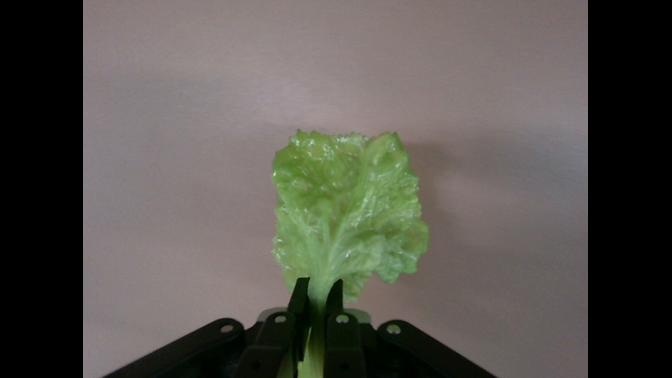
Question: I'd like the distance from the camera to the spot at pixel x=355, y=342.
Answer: 98 millimetres

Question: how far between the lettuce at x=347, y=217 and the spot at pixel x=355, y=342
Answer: 66 millimetres

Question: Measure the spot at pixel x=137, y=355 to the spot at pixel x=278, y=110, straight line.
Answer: 299 millimetres

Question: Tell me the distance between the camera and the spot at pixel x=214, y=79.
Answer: 241 millimetres

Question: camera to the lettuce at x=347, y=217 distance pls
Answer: 153 millimetres

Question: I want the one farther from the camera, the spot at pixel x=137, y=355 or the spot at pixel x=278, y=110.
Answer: the spot at pixel x=137, y=355

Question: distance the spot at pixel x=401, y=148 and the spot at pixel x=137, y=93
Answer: 230 millimetres

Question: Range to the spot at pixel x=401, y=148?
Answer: 168 millimetres

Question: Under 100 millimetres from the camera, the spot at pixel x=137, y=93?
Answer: no

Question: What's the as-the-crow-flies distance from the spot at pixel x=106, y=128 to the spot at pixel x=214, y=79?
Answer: 115 millimetres

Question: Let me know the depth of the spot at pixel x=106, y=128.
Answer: 269 millimetres

